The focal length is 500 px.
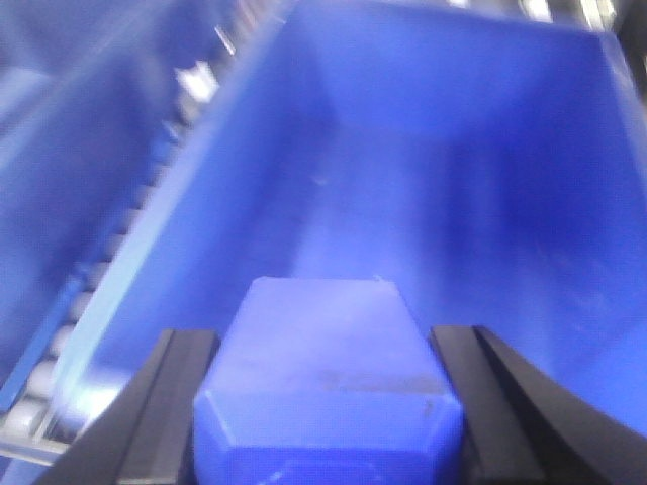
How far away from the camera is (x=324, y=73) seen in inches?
23.64

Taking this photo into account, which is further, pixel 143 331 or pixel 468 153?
pixel 468 153

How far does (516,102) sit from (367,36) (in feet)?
0.612

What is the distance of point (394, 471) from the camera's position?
0.074 meters

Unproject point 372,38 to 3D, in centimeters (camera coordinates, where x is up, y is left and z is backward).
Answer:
(20.9, -5.2, -56.0)

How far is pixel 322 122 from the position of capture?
644mm

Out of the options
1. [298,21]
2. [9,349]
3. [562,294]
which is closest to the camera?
[9,349]

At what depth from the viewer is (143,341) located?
32.5 cm

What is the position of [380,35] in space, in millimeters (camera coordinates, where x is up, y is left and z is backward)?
(210, -60, -556)

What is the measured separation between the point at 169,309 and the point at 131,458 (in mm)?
300

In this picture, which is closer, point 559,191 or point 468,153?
point 559,191

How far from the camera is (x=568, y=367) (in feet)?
1.410

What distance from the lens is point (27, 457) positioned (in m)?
0.385

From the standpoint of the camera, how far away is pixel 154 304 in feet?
1.086

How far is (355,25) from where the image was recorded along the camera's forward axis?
1.818ft

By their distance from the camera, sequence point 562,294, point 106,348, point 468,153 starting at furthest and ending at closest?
point 468,153, point 562,294, point 106,348

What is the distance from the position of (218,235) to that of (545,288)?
0.323 meters

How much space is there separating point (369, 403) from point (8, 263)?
0.403m

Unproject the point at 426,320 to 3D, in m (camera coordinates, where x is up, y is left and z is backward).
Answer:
(-0.090, -0.095, -0.475)

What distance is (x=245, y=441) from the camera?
0.073 meters
